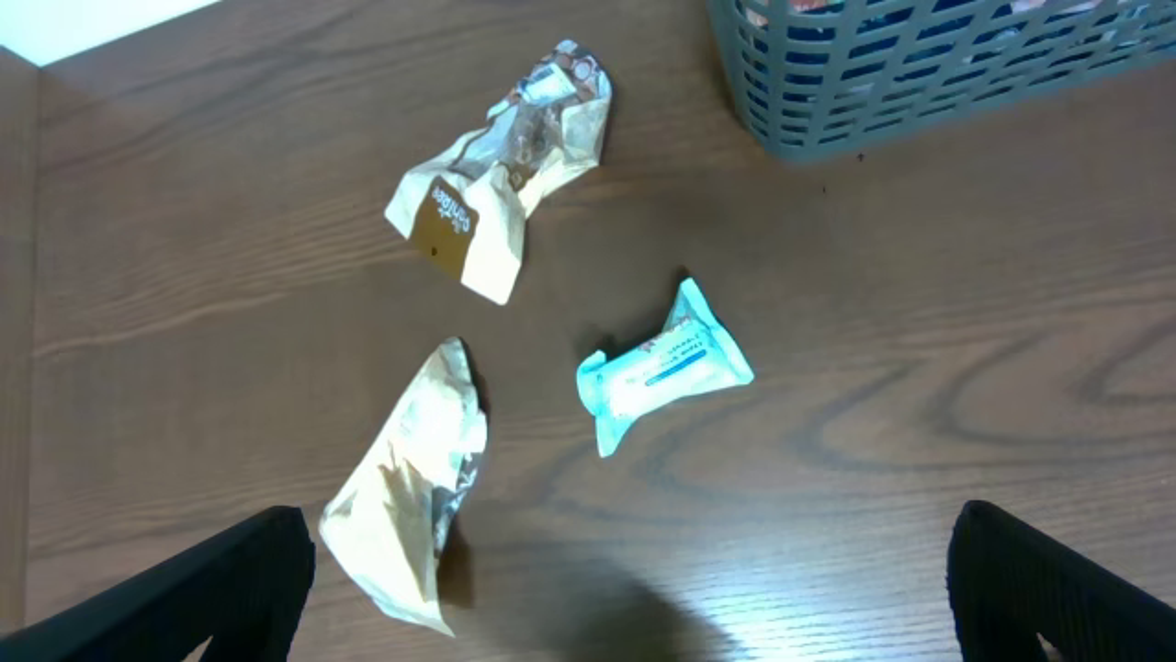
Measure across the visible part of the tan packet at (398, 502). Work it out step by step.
Physical size ≈ 17.9 cm
Opposite edges: (380, 607), (424, 363)
Apparent size = √((424 - 380)² + (607 - 363)²) = 248 px
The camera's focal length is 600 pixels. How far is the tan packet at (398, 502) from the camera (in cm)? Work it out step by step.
Depth = focal length · physical size / apparent size = 600 · 17.9 / 248 = 43.3 cm
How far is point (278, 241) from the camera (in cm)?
55.6
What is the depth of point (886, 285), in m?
0.438
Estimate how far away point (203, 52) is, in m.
0.622
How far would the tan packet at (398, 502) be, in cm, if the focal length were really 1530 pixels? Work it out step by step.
Depth = focal length · physical size / apparent size = 1530 · 17.9 / 248 = 110.4 cm
